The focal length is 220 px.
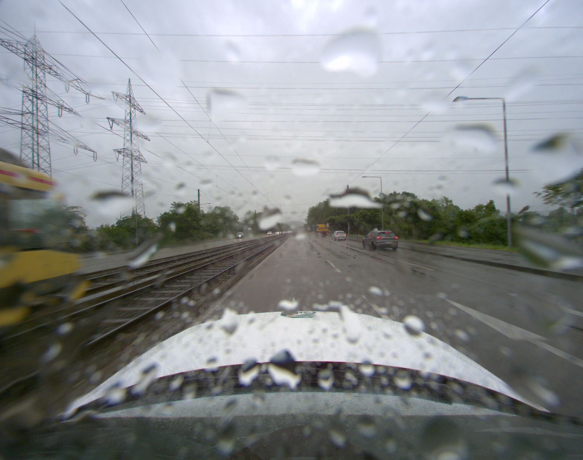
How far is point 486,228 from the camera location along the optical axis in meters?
16.7

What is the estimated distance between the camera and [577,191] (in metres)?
9.39

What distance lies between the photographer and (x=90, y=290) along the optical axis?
615 centimetres

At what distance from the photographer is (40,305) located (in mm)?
5540

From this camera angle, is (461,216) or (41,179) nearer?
(41,179)

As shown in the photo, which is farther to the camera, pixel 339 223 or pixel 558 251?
pixel 339 223

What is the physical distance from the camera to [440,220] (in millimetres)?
20732

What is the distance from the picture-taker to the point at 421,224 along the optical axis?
24.7 meters

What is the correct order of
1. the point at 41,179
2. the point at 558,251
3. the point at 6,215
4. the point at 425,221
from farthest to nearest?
the point at 425,221 > the point at 558,251 > the point at 41,179 > the point at 6,215

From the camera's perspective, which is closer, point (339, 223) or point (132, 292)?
point (132, 292)

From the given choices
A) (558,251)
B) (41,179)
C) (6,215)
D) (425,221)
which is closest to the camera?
(6,215)

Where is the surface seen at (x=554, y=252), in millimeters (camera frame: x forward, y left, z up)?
(9669, -11500, -1037)

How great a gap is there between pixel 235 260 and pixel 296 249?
19.7ft

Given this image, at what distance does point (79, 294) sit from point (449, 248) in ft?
58.4

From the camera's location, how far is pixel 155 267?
11265 millimetres

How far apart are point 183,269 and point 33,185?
5.74 meters

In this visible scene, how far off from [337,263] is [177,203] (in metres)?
41.0

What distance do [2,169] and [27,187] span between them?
1.45 feet

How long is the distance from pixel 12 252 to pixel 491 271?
41.2 ft

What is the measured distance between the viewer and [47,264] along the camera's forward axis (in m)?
4.68

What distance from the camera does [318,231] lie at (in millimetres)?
52362

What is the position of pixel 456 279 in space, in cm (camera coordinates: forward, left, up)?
(643, -473, -148)

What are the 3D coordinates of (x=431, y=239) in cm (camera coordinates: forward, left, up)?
(2258, -1411, -110)
